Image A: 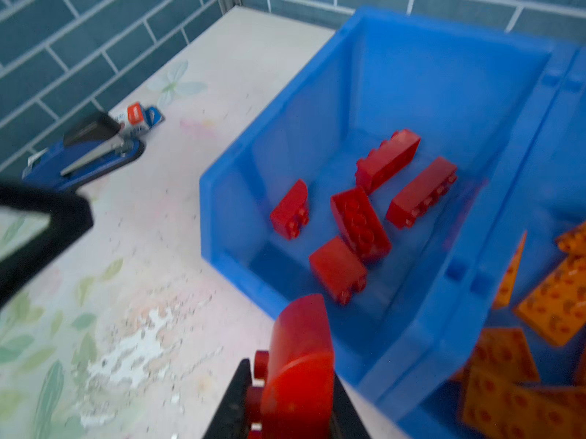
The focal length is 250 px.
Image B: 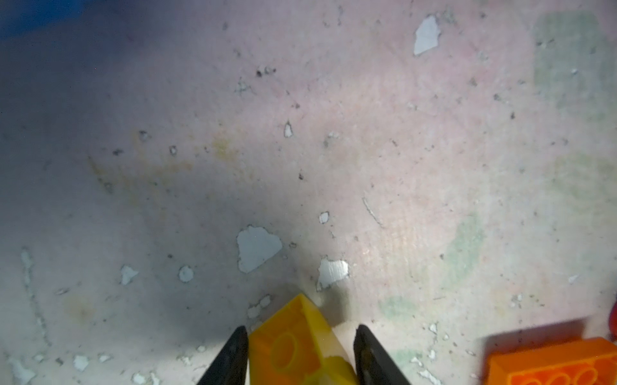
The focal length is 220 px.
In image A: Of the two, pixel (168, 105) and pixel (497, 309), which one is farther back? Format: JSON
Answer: {"estimate": "pixel (168, 105)"}
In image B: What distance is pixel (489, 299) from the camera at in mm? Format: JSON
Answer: {"estimate_mm": 109}
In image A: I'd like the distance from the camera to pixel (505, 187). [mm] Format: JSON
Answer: {"estimate_mm": 136}
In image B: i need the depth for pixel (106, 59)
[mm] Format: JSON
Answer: {"estimate_mm": 71}
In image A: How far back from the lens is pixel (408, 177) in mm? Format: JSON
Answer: {"estimate_mm": 270}
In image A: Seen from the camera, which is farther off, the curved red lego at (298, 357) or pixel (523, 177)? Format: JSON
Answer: {"estimate": "pixel (523, 177)"}
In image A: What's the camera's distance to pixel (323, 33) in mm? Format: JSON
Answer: {"estimate_mm": 420}
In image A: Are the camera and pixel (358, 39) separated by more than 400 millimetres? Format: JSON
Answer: {"estimate": false}
